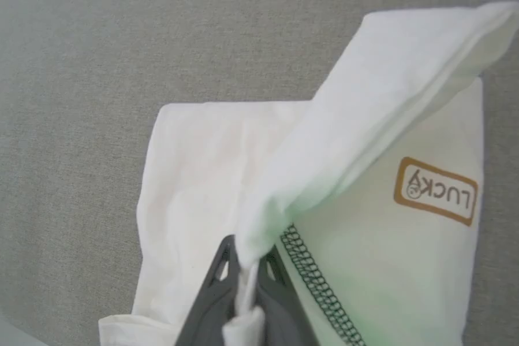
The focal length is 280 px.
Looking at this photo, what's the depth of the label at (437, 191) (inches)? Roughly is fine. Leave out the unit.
5

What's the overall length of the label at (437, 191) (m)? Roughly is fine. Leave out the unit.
0.04

